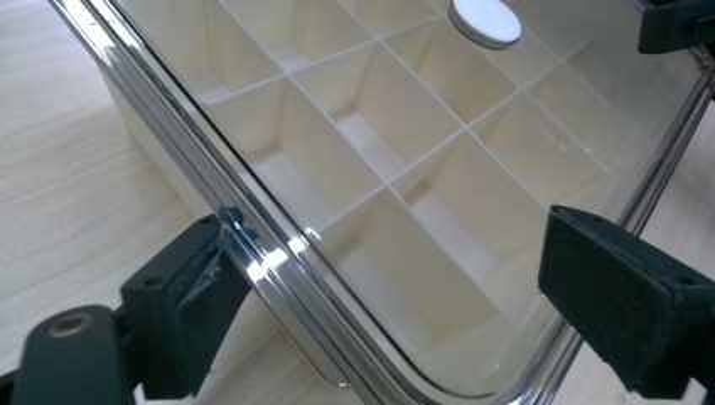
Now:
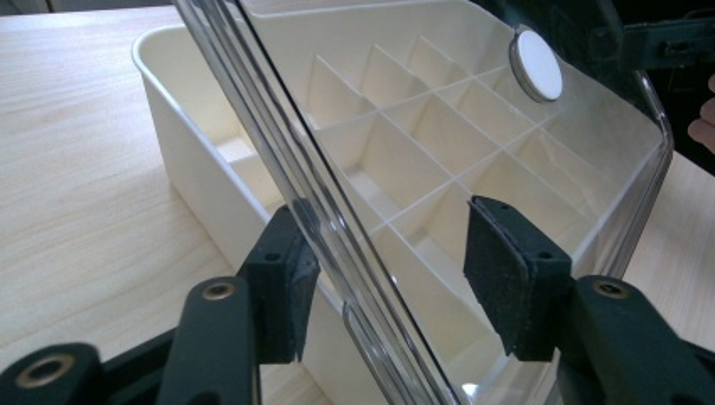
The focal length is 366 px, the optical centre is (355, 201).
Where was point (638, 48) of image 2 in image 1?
moved
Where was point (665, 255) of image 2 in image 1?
[677, 208]
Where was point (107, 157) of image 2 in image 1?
[46, 95]
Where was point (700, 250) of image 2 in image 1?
[713, 202]
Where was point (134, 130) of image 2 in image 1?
[79, 60]
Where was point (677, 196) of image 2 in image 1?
[695, 142]
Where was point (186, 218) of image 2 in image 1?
[150, 172]
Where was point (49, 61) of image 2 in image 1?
out of view
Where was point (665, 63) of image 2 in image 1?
moved
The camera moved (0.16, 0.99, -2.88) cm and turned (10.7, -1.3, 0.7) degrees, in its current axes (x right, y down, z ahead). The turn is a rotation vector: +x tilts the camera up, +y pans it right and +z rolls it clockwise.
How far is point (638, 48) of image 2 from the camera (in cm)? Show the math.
Same point in image 1: it moved, so can't triangulate
Depth ≈ 22.5 cm
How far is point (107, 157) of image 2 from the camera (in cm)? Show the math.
Same point in image 1: (46, 95)
Lens distortion: small
Without the rotation = (46, 95) rotated by (-10.7, 1.3, -0.7) degrees = (69, 171)
Shift in x = 69 − 107 = -38 px
Pixels from centre = 69 − 355 = -286 px
Depth = (focal length × move right − pixels from centre × move ahead) ÷ shift = (366 × 0.16 − (-286) × (-2.88)) ÷ (-38) = (58.56 − 823.68) ÷ (-38) = -765.12 ÷ (-38) = 20.1 cm
